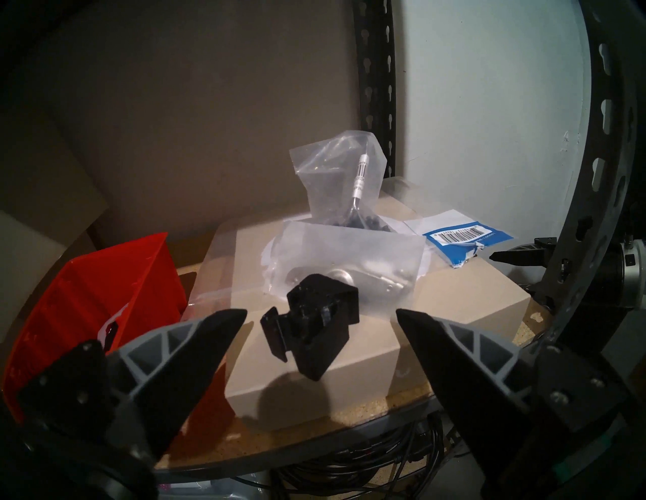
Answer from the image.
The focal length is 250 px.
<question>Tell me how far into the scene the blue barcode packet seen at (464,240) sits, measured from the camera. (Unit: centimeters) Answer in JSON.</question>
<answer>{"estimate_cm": 18.0}</answer>
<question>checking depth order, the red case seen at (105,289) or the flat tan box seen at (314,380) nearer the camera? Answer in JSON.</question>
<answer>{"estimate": "flat tan box"}</answer>
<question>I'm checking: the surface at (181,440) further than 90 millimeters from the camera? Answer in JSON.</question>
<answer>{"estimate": true}</answer>
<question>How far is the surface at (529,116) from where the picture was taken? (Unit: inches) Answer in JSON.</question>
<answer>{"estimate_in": 17.0}</answer>
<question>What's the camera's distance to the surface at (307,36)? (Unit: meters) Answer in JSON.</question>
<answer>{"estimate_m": 0.282}</answer>
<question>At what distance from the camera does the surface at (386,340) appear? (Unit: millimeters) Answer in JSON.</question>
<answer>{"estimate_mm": 122}</answer>
